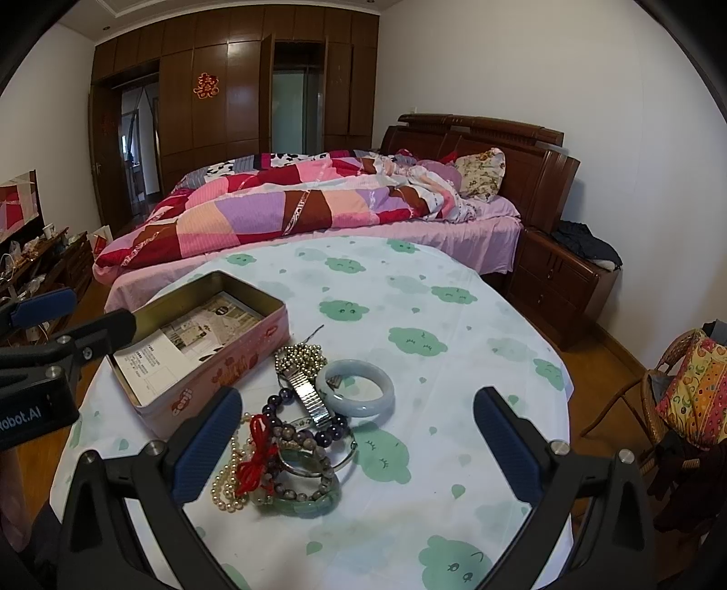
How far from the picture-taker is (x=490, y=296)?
0.400 metres

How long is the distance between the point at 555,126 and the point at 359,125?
252.4 cm

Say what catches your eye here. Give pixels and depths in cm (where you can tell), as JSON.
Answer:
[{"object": "red knot charm", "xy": [256, 459], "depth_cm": 17.2}, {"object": "round table", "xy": [455, 318], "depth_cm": 35.9}, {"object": "pale jade bangle", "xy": [356, 388]}, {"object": "wooden nightstand", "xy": [559, 282], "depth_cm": 110.0}, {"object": "pearl necklace", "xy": [227, 486]}, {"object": "green bangle", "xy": [300, 504]}]

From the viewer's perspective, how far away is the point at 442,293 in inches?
15.89

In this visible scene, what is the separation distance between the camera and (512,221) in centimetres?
128.6

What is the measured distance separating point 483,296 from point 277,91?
4084 millimetres

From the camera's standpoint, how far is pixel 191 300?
342mm

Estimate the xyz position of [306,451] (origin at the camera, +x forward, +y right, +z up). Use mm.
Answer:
(190, -37, -107)

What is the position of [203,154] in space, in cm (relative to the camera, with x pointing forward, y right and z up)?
(246.9, -171.9, 177.5)

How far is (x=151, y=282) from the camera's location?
73.6cm

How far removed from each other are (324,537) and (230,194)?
45.62 inches

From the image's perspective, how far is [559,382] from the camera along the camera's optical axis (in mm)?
257

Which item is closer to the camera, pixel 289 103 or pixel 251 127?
pixel 251 127

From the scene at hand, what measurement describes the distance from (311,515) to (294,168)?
132.2 centimetres

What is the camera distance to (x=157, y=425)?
0.182 m

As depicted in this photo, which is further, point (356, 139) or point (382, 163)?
point (356, 139)

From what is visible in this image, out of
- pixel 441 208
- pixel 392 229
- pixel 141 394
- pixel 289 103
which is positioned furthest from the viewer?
pixel 289 103

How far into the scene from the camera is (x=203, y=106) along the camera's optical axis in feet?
6.960
